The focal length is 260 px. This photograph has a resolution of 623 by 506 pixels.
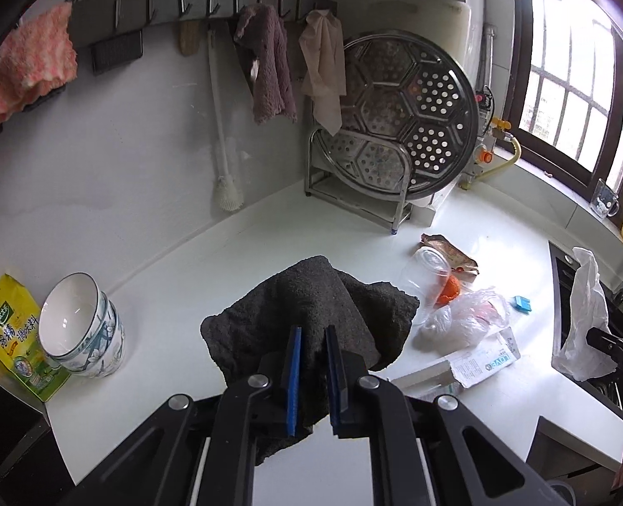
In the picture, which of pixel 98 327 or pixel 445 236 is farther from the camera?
pixel 445 236

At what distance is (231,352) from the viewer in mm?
131

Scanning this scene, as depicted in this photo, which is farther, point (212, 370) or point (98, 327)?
point (212, 370)

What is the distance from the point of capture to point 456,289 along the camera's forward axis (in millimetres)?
328

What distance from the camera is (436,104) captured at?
1.039 feet

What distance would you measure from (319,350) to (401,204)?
369 millimetres

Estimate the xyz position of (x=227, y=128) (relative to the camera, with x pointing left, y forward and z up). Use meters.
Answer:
(0.129, 0.348, 0.195)

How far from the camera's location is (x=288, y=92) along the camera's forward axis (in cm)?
29.9

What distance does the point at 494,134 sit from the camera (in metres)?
0.497

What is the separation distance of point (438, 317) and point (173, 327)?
35.4 centimetres

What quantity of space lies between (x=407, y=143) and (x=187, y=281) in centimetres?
42.1

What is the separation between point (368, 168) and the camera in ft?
1.456

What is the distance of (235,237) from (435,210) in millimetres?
393

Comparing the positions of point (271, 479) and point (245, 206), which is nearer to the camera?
point (271, 479)

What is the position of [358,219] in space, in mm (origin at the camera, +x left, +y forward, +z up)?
(-94, 501, 66)

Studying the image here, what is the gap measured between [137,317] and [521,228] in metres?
0.871

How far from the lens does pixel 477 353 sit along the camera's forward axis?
0.259m

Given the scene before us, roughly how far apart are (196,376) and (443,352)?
0.313 meters

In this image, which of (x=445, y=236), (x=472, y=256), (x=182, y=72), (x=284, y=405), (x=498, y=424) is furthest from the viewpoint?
(x=445, y=236)

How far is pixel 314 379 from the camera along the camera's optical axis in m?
0.110

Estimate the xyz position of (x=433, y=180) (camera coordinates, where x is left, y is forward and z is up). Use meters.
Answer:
(-0.202, 0.379, 0.123)

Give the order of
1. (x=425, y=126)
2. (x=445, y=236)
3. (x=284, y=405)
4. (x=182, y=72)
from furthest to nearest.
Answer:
1. (x=445, y=236)
2. (x=425, y=126)
3. (x=182, y=72)
4. (x=284, y=405)

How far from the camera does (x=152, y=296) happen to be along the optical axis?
0.335m
